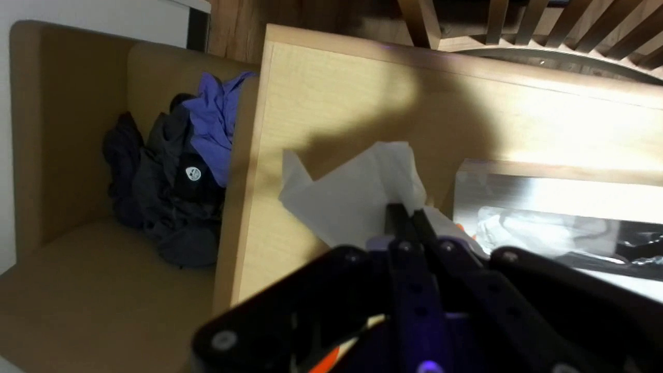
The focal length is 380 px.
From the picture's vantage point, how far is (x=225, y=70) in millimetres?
958

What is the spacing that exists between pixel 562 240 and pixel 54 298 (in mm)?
980

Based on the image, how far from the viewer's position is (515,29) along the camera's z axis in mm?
573

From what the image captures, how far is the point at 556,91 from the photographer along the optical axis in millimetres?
452

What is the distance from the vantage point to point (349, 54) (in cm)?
53.4

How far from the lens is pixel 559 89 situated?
17.72 inches

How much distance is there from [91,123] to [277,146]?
0.67 metres

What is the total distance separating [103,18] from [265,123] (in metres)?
0.83

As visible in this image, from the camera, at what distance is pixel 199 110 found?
2.815ft

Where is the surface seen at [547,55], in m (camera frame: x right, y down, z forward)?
(0.340, -0.212, 0.608)

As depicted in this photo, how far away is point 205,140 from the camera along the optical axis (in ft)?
2.70

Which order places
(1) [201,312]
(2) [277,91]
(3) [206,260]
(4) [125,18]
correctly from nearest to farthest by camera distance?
(2) [277,91] < (1) [201,312] < (3) [206,260] < (4) [125,18]

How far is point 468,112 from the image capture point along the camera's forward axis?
490mm

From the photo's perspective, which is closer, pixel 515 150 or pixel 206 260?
pixel 515 150

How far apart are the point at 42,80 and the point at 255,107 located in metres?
0.60

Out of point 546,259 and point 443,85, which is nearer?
point 546,259

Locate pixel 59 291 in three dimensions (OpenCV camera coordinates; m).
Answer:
(-0.616, 0.232, 0.852)

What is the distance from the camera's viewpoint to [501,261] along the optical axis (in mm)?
119

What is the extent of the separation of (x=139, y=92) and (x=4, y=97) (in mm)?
284

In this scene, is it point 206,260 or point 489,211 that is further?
point 206,260

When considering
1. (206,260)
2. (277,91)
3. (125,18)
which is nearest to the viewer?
(277,91)

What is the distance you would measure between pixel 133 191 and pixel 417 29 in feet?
2.56

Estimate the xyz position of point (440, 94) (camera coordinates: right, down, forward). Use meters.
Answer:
(0.139, -0.123, 0.498)
